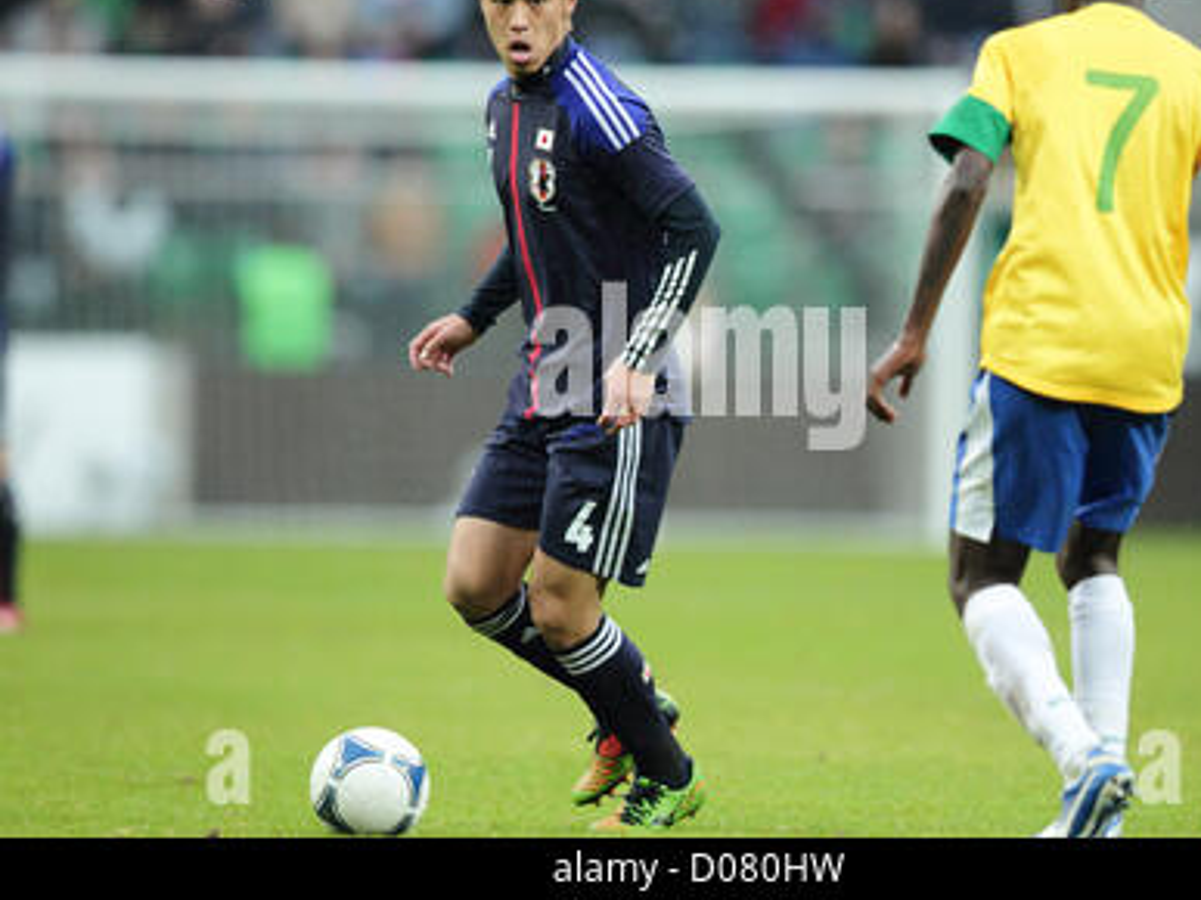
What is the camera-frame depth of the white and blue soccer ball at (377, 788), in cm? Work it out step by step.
Opposite edges: (308, 781), (430, 781)
True size parallel to the image plane ≈ 29.2 cm
Apparent size = 430 − 308 = 122 px
Focal length ≈ 4660 px
Depth = focal length × true size / apparent size = 4660 × 29.2 / 122 = 1115.3 cm
